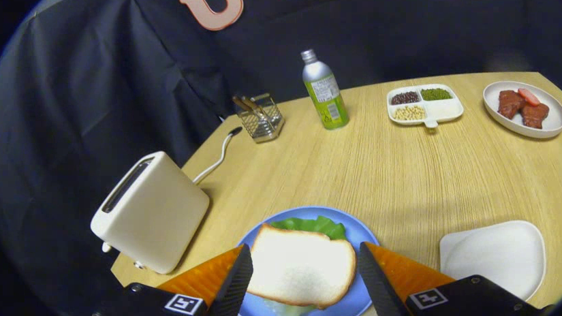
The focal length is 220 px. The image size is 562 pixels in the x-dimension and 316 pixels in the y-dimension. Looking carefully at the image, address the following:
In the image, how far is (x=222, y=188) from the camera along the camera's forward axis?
49.9 cm

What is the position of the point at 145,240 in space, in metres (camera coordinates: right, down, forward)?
(-0.229, 0.153, 0.297)

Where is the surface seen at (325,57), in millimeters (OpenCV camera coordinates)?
(143, -386, 667)

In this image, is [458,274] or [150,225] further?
[150,225]

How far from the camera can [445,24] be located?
0.380m

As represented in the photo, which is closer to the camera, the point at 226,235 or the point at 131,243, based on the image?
the point at 131,243

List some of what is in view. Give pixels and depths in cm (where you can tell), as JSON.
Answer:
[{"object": "glossy white square tray", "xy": [494, 257]}, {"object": "pale wood-grain table", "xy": [406, 175], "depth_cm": 30.1}, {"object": "wire basket", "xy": [257, 121]}, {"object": "metal bottle", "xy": [323, 90], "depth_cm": 42.5}]

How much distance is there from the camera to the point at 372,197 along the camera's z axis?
304mm

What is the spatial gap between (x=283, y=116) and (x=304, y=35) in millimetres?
330

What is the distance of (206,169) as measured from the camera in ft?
1.928

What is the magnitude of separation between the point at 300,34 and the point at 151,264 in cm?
81.3

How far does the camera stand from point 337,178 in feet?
1.207

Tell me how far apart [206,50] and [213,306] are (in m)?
1.084

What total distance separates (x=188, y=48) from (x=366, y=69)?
84.1cm

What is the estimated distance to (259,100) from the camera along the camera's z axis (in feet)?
1.929

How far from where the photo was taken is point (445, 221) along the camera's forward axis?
0.699ft

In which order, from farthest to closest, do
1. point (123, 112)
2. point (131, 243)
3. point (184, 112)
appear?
point (184, 112), point (123, 112), point (131, 243)

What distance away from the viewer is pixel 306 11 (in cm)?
55.8
